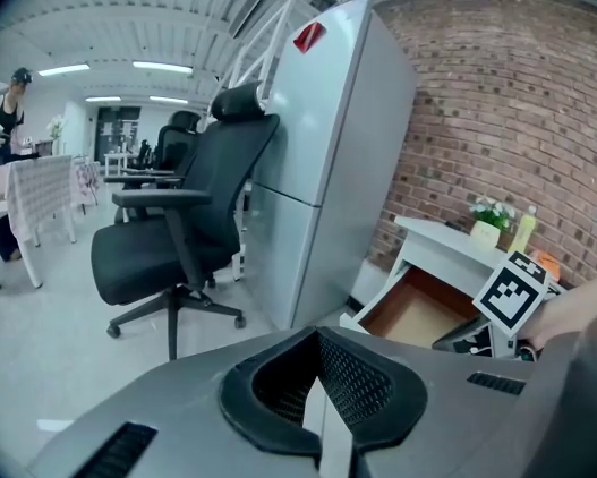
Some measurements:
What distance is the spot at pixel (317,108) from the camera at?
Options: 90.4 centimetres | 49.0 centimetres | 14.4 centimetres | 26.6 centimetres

49.0 centimetres

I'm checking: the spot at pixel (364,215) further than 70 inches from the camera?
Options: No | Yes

No

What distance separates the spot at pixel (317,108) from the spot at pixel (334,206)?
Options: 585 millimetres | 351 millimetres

351 millimetres

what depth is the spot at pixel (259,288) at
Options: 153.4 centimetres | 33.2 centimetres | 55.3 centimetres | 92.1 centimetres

92.1 centimetres

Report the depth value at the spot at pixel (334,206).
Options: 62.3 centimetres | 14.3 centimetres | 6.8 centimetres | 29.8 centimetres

62.3 centimetres

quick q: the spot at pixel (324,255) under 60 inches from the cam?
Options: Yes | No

Yes

